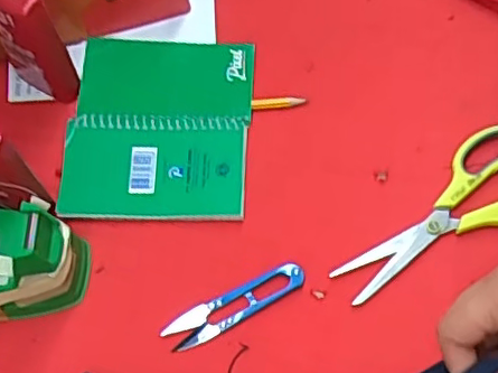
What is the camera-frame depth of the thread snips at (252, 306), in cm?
47.2
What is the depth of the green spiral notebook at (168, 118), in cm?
51.7
